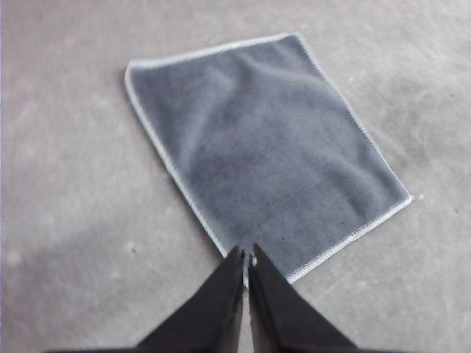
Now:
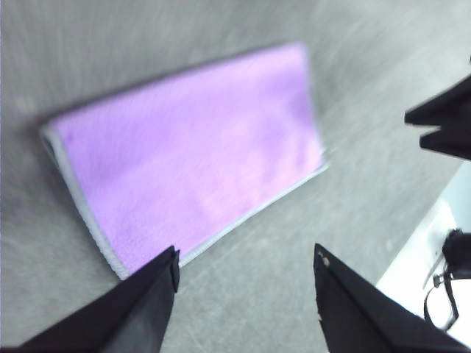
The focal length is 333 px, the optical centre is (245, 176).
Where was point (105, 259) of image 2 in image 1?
hidden
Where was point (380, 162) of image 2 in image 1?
out of view
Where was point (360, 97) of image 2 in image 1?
[443, 149]
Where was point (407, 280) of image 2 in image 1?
out of view
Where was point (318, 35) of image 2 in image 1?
[386, 104]
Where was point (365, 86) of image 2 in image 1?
[445, 139]
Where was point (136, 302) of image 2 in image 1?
on the gripper
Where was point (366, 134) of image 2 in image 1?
[458, 182]
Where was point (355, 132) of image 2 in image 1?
[444, 180]
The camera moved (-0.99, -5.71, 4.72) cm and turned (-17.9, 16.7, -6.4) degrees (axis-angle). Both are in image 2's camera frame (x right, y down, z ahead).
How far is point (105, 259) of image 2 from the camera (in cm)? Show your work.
In image 1: hidden, so can't triangulate
Depth ≈ 22.9 cm
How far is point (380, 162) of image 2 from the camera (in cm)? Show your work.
In image 1: out of view, so can't triangulate
Depth ≈ 43.0 cm
